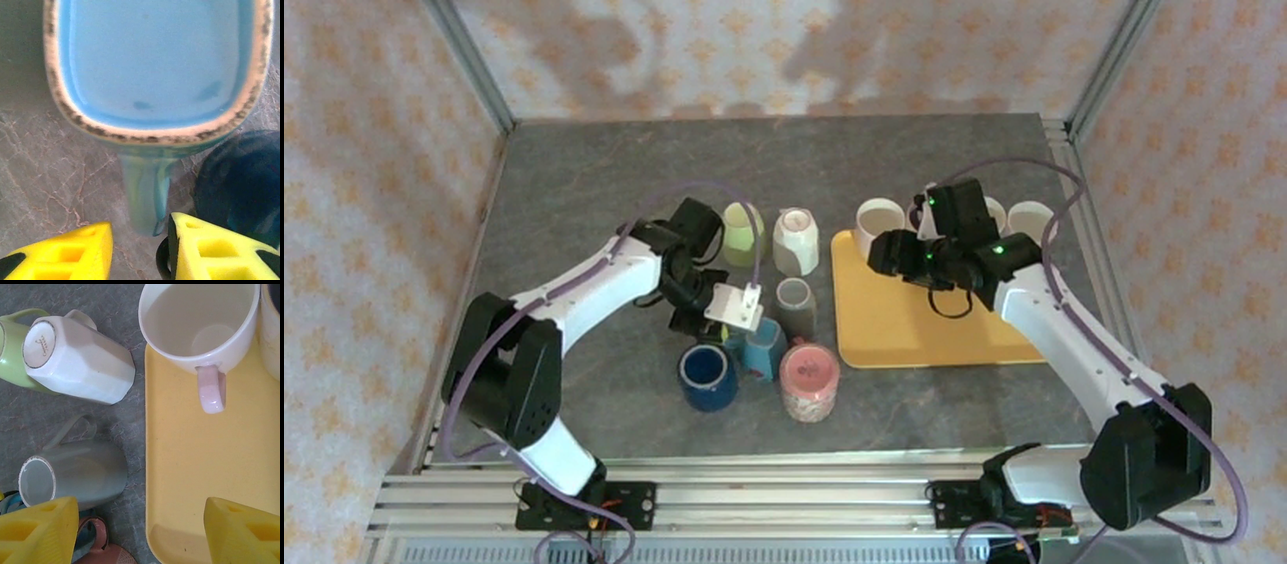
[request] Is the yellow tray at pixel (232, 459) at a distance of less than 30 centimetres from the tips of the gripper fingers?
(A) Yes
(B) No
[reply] (A)
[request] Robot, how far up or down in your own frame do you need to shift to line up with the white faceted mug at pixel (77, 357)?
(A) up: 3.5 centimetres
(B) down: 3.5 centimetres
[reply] (A)
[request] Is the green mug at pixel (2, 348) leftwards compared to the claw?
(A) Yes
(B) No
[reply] (A)
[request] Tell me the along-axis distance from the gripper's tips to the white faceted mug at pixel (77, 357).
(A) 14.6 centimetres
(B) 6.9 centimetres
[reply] (A)
